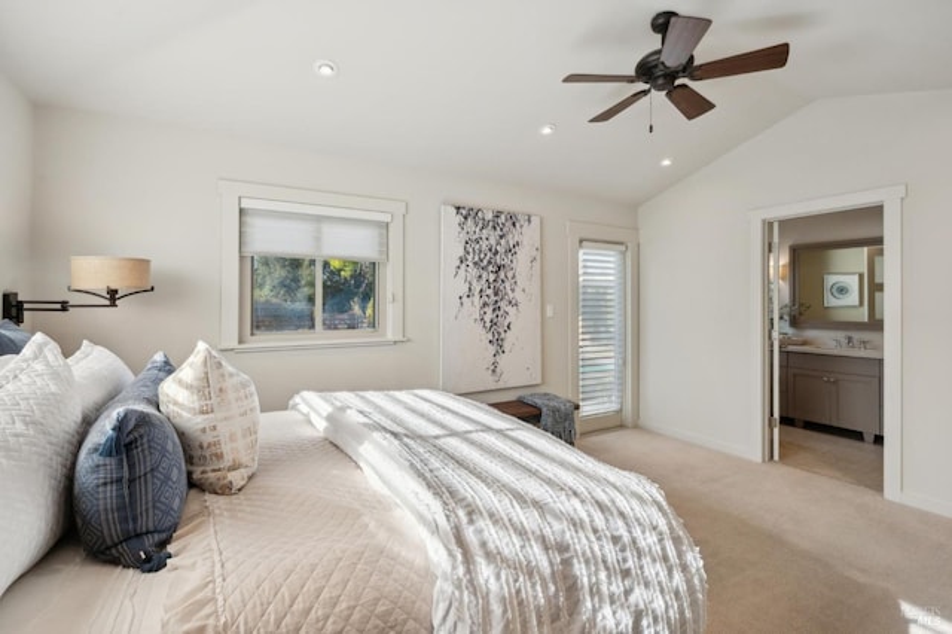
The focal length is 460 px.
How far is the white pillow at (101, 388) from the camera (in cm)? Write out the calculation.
Edges: (133, 373), (83, 424)
Real span ≈ 24.9 cm
Span in pixels = √((133 − 83)² + (424 − 373)²) = 71 px
Distance = focal length × real span ÷ span in pixels = 460 × 24.9 ÷ 71 = 161.3 cm
